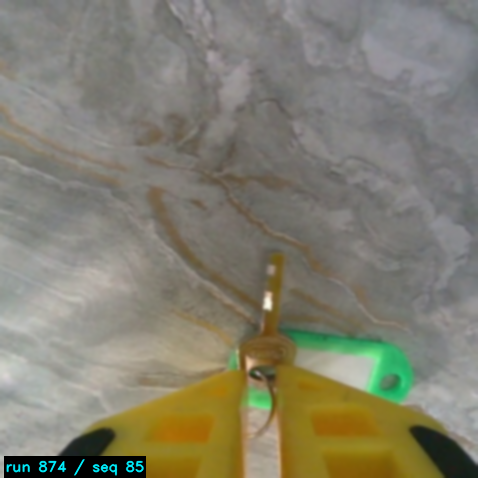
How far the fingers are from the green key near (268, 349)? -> 1cm
